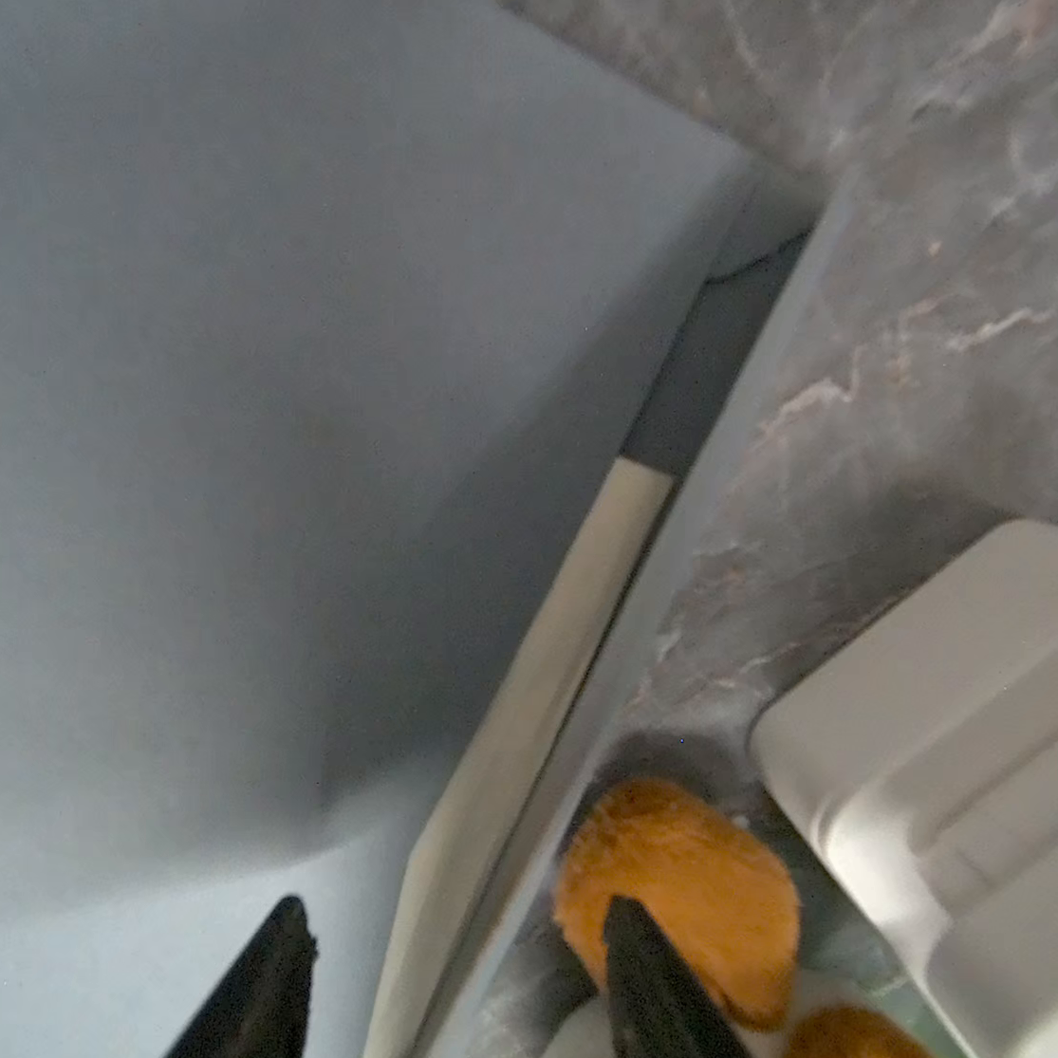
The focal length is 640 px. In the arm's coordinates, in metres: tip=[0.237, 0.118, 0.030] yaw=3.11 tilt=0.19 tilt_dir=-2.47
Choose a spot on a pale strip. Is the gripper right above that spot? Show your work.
Pale strip: at (529, 700)
Spot straight below the gripper: (460, 835)
Error right in the image: about 0.011 m
Error up in the image: about 0.023 m
Image right, in the arm's axes = (cos(yaw), sin(yaw)) = (cos(3.11), sin(3.11)) = (-1.000, 0.032)
Image up, in the arm's axes = (-sin(yaw), cos(yaw)) = (-0.032, -1.000)
Move = error right * image right + error up * image up = 0.011 * (-1.000, 0.032) + 0.023 * (-0.032, -1.000) = (-0.012, -0.023) m
Target = tip + move = (0.237, 0.118) + (-0.012, -0.023) = (0.225, 0.095) m
Length of the move = sqrt((-0.012)^2 + (-0.023)^2) = 0.026 m
Lined up (within 0.02 m)? 0.026 >= 0.02, so no
